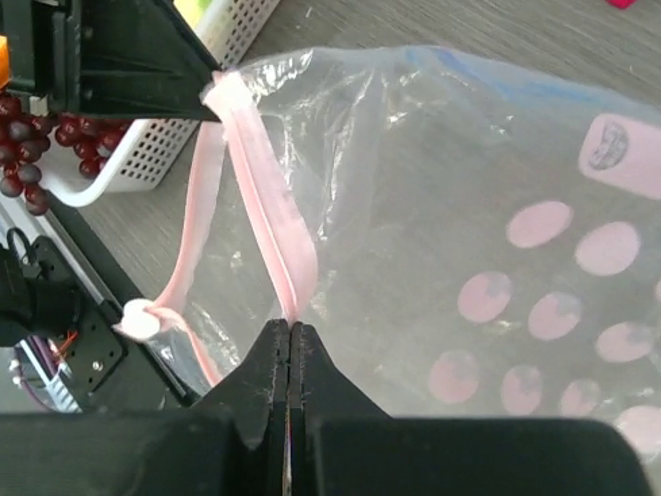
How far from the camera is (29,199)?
489 mm

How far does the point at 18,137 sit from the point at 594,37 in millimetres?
499

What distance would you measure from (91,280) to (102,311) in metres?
0.043

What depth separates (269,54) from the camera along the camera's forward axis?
0.543 meters

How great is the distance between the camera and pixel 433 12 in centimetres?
48.6

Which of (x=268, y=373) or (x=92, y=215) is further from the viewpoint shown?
(x=92, y=215)

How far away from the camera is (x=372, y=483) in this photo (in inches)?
1.26

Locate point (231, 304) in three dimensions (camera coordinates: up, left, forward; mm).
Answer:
(-49, 85, 448)

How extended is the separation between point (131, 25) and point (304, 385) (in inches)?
8.00

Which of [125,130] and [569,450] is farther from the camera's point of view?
[125,130]

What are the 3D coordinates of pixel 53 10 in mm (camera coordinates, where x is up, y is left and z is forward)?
(97, 113, 212)

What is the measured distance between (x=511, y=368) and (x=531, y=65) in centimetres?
24.6

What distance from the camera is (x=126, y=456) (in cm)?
3.2

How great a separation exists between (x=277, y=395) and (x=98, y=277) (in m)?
0.556

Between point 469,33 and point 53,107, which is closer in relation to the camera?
point 53,107

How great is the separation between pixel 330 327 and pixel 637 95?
29.0cm

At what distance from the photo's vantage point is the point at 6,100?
0.470 meters

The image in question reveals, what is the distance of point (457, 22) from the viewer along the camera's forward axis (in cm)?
47.7

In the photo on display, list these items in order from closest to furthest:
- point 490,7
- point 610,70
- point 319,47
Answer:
1. point 610,70
2. point 490,7
3. point 319,47

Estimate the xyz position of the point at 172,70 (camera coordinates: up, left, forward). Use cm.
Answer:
(8.5, 7.6, 25.4)

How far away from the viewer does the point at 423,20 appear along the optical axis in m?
0.487

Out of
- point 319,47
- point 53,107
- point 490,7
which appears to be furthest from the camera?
point 319,47

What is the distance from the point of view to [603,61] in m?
0.426
